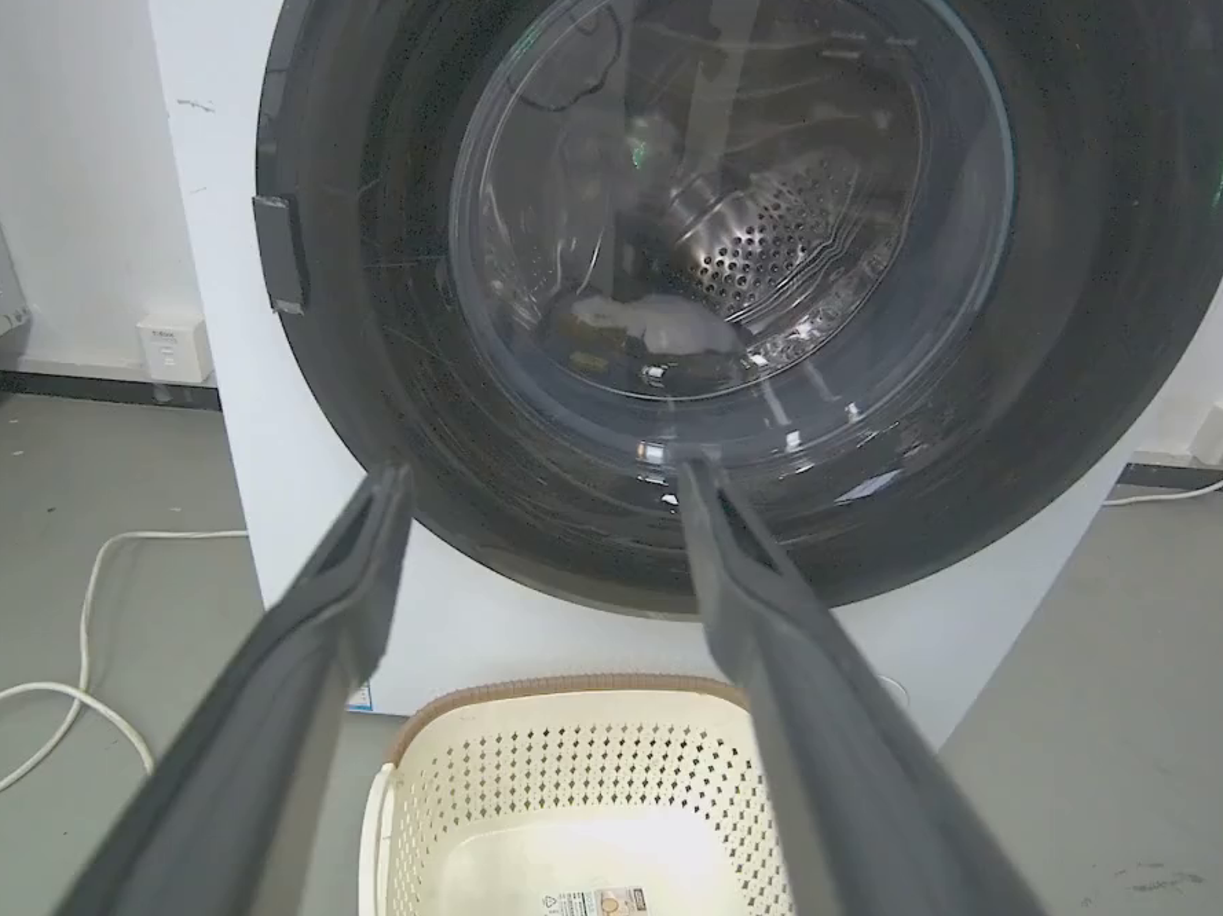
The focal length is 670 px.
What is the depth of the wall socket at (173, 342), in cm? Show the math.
True size ~ 11.6 cm
Edges: (168, 311), (181, 384)
Size in the image = sqrt((181 - 168)**2 + (384 - 311)**2) = 74 px
Distance from the camera = focal length * true size / size in the image = 670 * 11.6 / 74 = 105.0 cm
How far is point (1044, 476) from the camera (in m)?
0.38
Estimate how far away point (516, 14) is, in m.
0.33
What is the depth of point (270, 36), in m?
0.33
